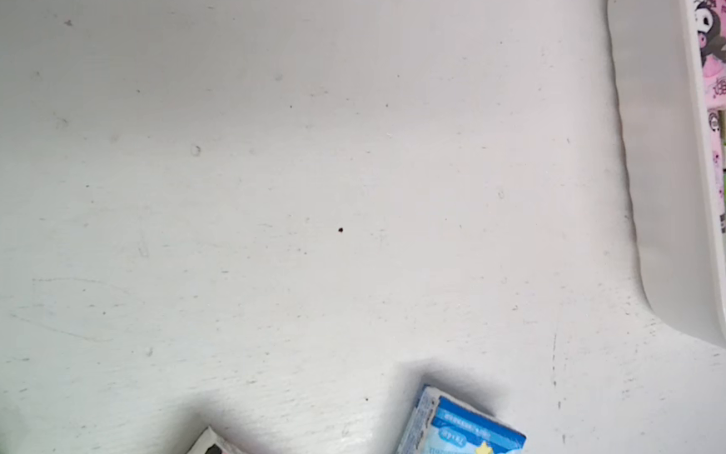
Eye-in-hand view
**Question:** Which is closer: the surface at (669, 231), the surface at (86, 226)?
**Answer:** The surface at (86, 226).

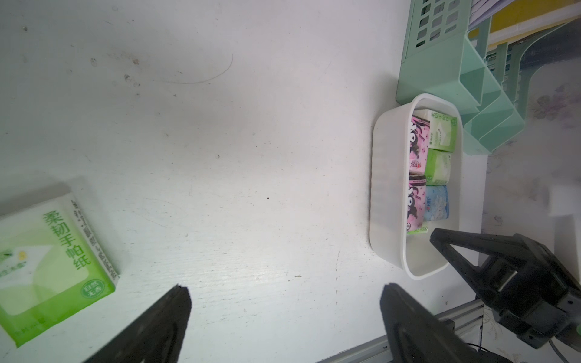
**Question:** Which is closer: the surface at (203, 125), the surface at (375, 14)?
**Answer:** The surface at (203, 125).

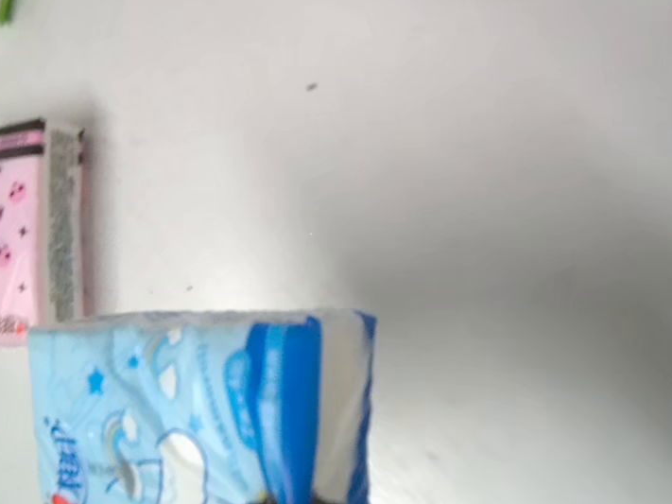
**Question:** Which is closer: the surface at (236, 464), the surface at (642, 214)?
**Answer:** The surface at (236, 464).

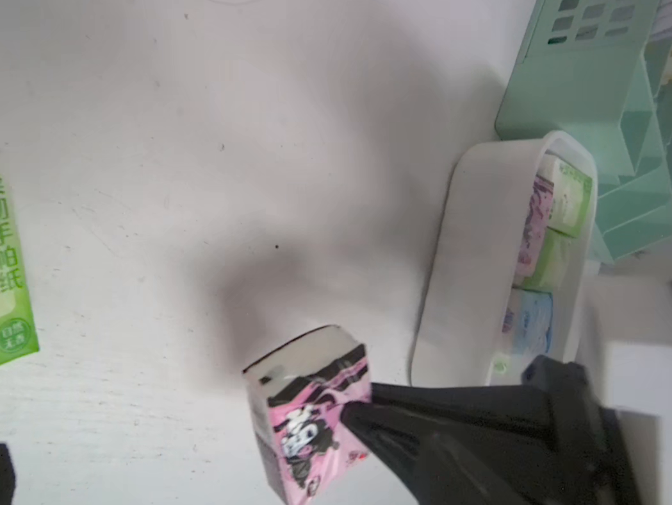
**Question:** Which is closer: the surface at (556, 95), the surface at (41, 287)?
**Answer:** The surface at (41, 287).

